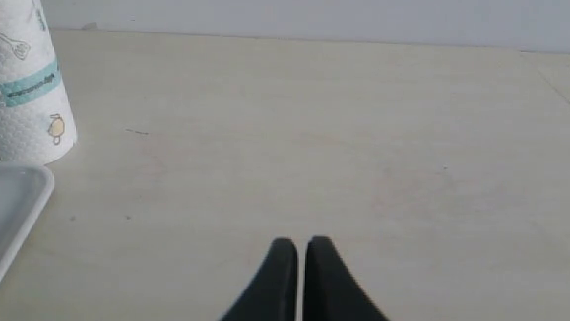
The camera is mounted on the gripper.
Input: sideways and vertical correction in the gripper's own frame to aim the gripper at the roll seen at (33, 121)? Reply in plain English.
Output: In the end effector's frame, pointing the fingers straight at the roll seen at (33, 121) calls for a shift of 21.5 cm to the left and 5.0 cm down.
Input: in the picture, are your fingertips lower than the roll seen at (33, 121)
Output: Yes.
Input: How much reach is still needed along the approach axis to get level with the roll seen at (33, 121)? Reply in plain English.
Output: The along-axis distance from the fingertips to the roll seen at (33, 121) works out to 27.5 cm.
